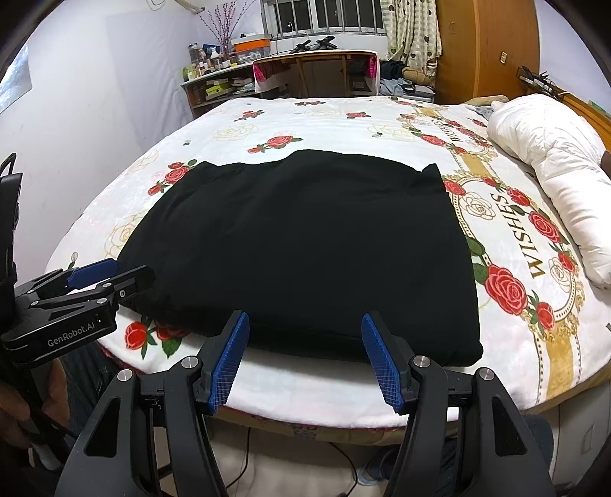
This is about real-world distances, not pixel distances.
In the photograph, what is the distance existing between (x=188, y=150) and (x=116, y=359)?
0.70 metres

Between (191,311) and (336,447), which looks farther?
(336,447)

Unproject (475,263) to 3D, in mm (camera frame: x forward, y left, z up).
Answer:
(306, -276, -11)

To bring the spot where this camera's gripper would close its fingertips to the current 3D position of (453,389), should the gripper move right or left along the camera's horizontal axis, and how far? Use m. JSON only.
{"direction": "right", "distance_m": 0.052}

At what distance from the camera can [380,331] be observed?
9.5cm

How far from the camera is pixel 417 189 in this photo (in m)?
0.32

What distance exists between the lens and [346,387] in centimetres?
22.3

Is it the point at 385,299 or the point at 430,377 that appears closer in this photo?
the point at 430,377

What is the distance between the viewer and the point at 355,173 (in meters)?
0.32

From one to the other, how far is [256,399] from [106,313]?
19.2cm

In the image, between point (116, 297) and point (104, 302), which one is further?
point (116, 297)

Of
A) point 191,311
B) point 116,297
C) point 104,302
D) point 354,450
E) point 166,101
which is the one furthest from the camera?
point 166,101

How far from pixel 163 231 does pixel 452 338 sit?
1.308 ft

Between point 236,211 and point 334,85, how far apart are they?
194.4 cm

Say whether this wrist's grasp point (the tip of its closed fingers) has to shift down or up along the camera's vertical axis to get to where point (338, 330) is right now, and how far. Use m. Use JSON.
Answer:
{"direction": "down", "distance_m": 0.029}

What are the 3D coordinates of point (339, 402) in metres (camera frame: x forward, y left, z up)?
(0.214, -0.038, -0.155)

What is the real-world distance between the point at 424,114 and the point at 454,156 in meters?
0.48

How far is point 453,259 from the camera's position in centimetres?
22.9

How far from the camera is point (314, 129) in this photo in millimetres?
724

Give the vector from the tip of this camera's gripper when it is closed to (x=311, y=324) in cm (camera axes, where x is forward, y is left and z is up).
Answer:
(7.7, -0.6, -2.5)

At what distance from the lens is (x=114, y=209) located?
1.574 ft

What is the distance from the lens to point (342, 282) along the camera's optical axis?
223 millimetres

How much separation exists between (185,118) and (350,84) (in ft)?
4.55

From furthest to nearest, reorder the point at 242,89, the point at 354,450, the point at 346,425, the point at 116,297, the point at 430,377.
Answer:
the point at 242,89
the point at 354,450
the point at 346,425
the point at 116,297
the point at 430,377

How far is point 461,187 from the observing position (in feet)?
1.49

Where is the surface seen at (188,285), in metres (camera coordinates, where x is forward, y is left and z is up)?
(0.244, 0.132, -0.033)

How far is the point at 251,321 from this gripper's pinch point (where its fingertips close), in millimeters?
107
